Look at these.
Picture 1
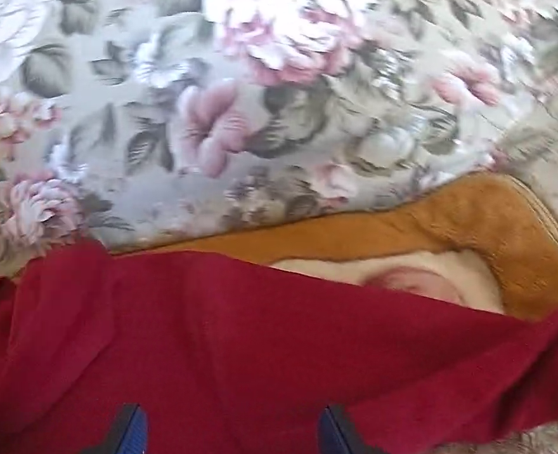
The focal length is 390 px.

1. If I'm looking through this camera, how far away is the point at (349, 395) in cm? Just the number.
16.9
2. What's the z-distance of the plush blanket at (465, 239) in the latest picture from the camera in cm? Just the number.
26.1
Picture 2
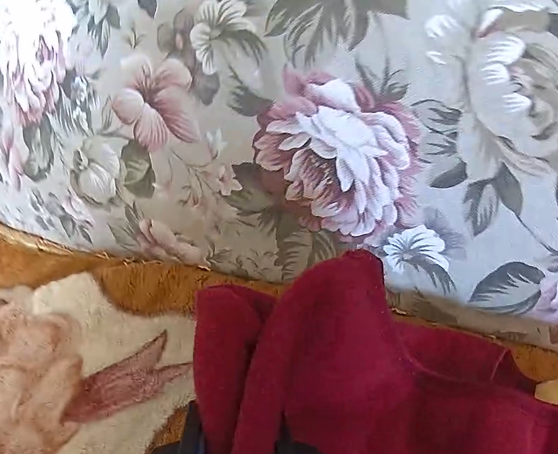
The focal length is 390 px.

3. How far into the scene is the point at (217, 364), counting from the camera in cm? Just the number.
10.3
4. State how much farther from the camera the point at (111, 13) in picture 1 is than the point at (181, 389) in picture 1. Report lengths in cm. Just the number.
6.7
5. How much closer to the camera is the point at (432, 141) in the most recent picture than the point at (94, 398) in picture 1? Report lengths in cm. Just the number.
2.6
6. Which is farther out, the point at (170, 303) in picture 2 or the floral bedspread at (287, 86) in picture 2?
point at (170, 303) in picture 2
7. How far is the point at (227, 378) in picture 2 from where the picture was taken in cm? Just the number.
9.9
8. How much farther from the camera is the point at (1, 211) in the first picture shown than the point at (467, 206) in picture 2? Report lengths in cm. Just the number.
11.1
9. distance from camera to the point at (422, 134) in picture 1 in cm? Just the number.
28.4
